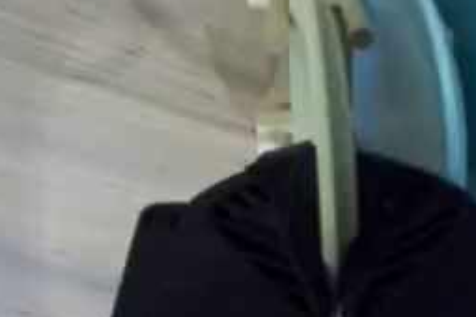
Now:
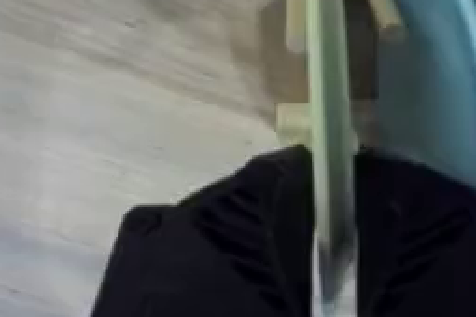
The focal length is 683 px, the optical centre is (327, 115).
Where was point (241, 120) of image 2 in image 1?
[230, 137]
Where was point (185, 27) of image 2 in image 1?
[182, 53]
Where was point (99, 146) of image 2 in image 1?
[103, 168]
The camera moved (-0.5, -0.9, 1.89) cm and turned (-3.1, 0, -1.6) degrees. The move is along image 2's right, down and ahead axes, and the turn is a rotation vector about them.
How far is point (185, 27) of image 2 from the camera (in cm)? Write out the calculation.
In image 1: (182, 53)
Lens distortion: small
Without the rotation = (182, 53) rotated by (3.1, 0, 1.6) degrees = (183, 11)
Shift in y = 11 − 27 = -16 px
Pixels from centre = 11 − 115 = -104 px
Depth = (focal length × move down − pixels from centre × move ahead) / shift = (683 × (-0.9) − (-104) × 1.89) / (-16) = (-614.7 − (-196.56)) / (-16) = -418.14 / (-16) = 26.1 cm
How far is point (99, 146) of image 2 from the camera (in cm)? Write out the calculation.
In image 1: (103, 168)
Lens distortion: small
Without the rotation = (103, 168) rotated by (3.1, 0, 1.6) degrees = (103, 125)
Shift in y = 125 − 146 = -21 px
Pixels from centre = 125 − 115 = 10 px
Depth = (focal length × move down − pixels from centre × move ahead) / shift = (683 × (-0.9) − 10 × 1.89) / (-21) = (-614.7 − 18.9) / (-21) = -633.6 / (-21) = 30.2 cm
